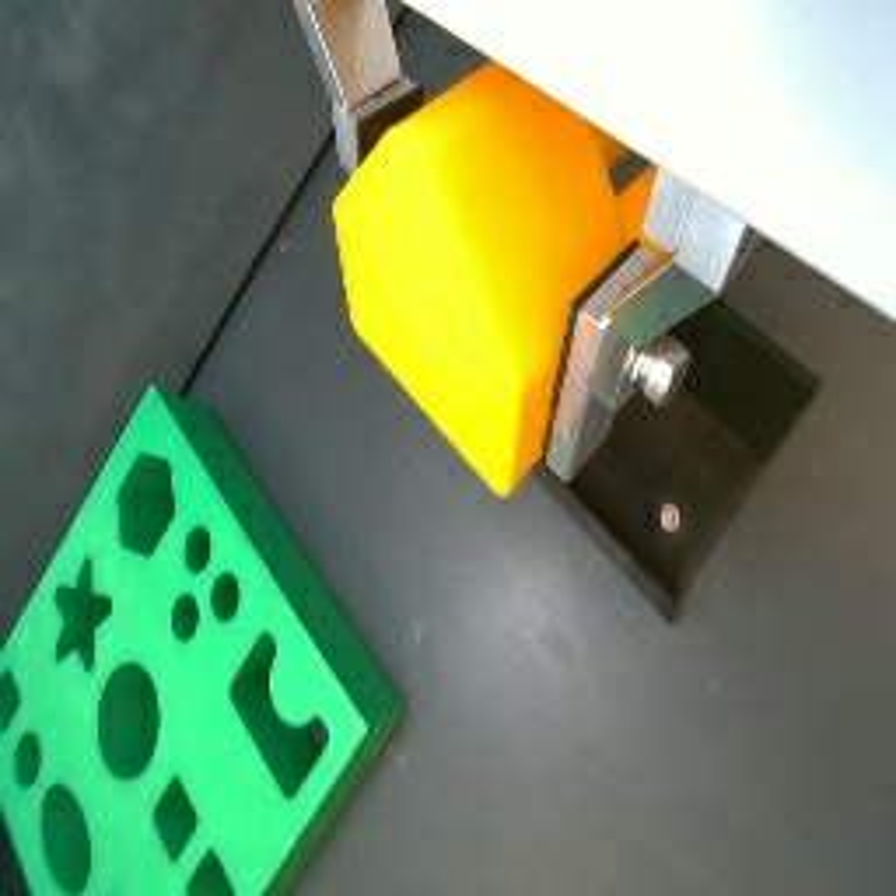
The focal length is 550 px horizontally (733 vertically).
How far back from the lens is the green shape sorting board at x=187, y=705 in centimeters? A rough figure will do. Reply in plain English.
In this image, the depth of the green shape sorting board at x=187, y=705 is roughly 32 cm.
